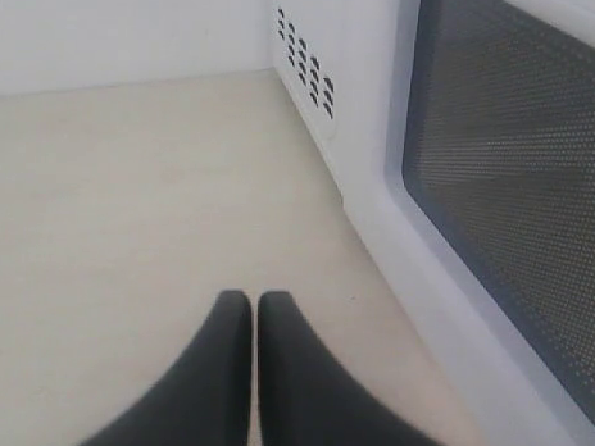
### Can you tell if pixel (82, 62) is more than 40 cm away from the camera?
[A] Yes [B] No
A

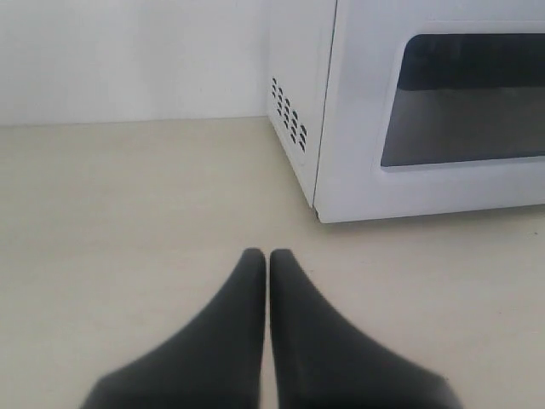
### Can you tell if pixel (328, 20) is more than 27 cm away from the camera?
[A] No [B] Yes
B

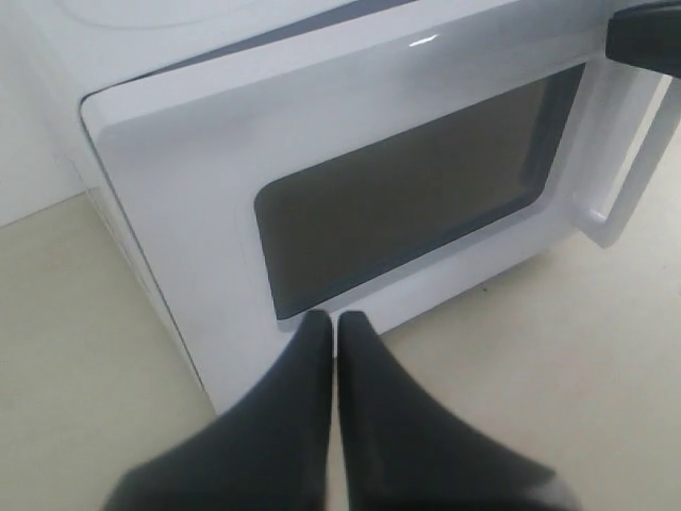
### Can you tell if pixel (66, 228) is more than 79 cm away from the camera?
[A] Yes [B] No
B

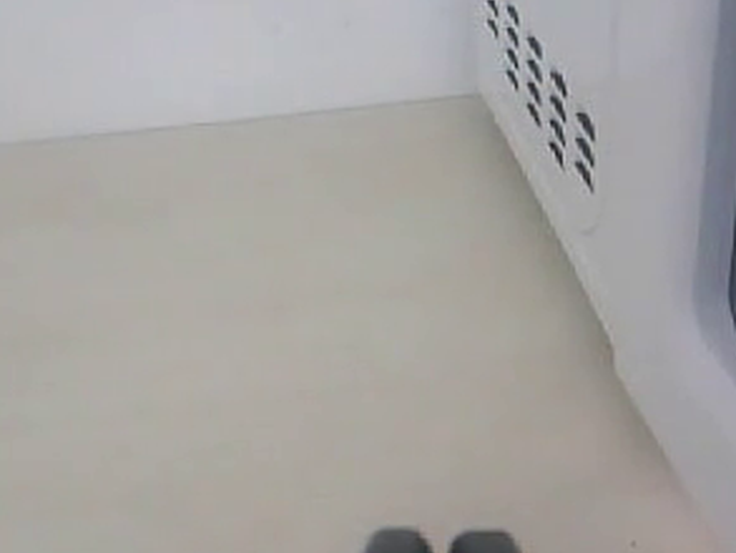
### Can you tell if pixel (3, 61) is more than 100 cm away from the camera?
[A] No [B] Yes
A

